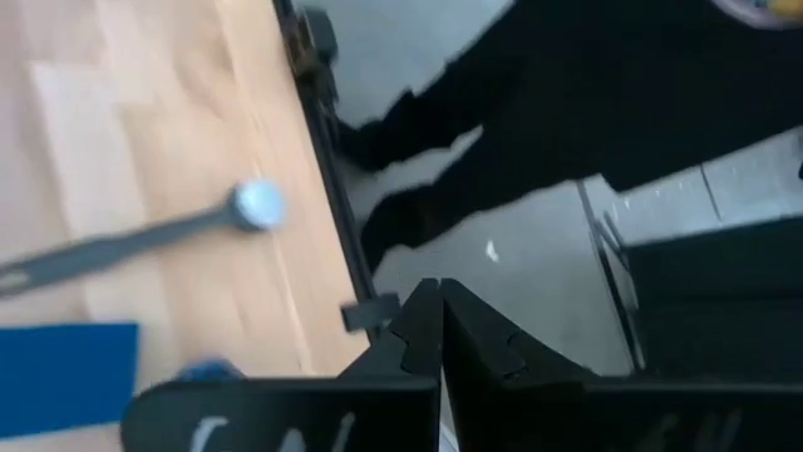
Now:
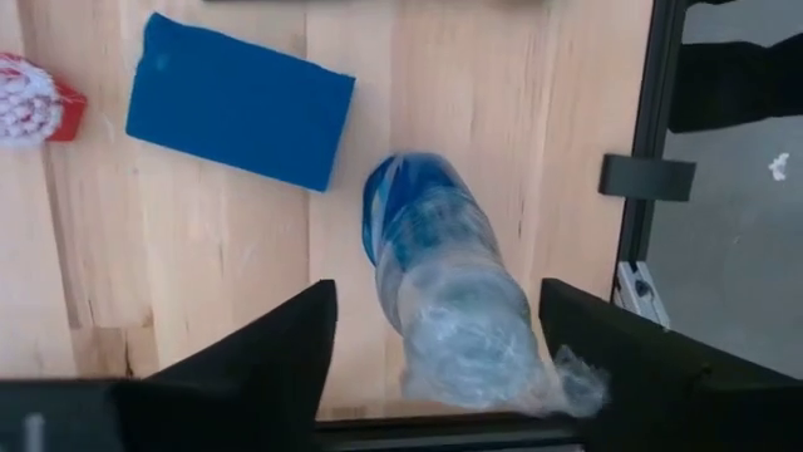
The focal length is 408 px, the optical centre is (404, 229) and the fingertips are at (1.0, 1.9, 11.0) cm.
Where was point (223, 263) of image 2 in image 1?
out of view
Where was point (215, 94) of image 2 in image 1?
out of view
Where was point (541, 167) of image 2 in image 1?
[302, 332]
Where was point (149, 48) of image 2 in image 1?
out of view
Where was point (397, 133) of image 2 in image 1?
[185, 349]
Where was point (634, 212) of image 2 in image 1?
[374, 335]
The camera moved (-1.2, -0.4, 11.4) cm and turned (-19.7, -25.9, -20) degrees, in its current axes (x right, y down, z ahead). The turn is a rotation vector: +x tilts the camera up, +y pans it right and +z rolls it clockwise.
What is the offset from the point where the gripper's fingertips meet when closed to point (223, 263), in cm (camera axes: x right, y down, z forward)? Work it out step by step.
Match in image 1: out of view, so can't triangulate
Estimated depth ≈ 23.6 cm
Right of the camera = (x - centre x) × depth / focal length = (223 - 404) × 23.6 / 408 = -10.5 cm
Down from the camera = (y - centre y) × depth / focal length = (263 - 229) × 23.6 / 408 = 2.0 cm
Offset = (right, down, depth) - fingertips = (-10.5, 2.0, 23.6) - (1.0, 1.9, 11.0) = (-11.5, 0.1, 12.6) cm
Would closing now pinch that exact spot? no
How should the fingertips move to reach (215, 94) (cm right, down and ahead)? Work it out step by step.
Match in image 1: out of view, so can't triangulate
Estimated depth ≈ 20.6 cm
Right of the camera ≈ -9.7 cm
Down from the camera ≈ -6.9 cm
Offset = (right, down, depth) - fingertips = (-9.7, -6.9, 20.6) - (1.0, 1.9, 11.0) = (-10.7, -8.8, 9.6) cm
Would closing now pinch that exact spot? no
